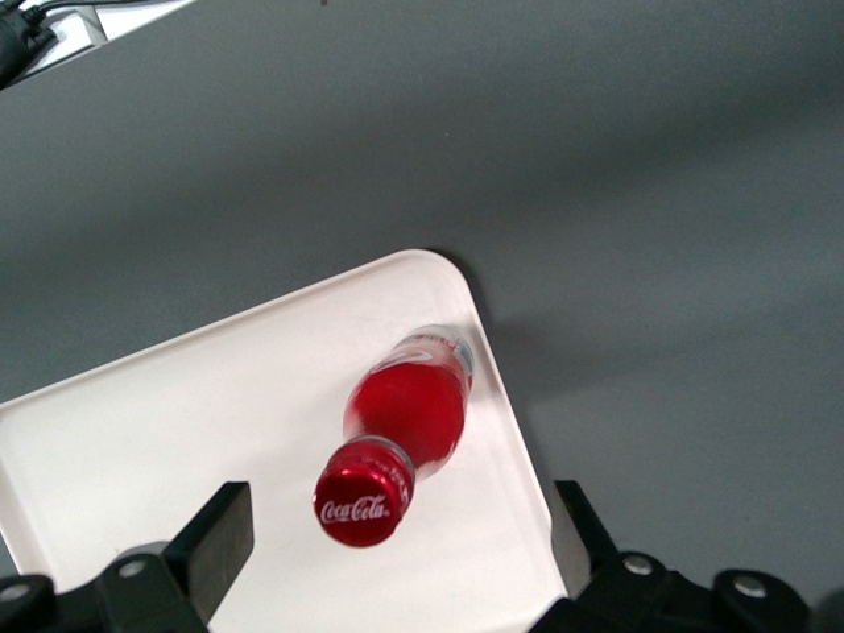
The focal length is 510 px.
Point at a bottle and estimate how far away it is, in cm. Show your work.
Position in the image: (405, 409)
Edges: (345, 410), (446, 460)
Apparent size = √((446 - 345)² + (460 - 410)²) = 113 px
Actual size ≈ 4.8 cm
Distance from the camera = focal length · actual size / apparent size = 510 · 4.8 / 113 = 21.7 cm
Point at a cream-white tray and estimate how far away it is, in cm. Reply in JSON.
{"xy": [115, 451], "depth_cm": 34.8}
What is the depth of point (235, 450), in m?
0.340
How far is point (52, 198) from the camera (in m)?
0.333
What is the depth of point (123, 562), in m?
0.097
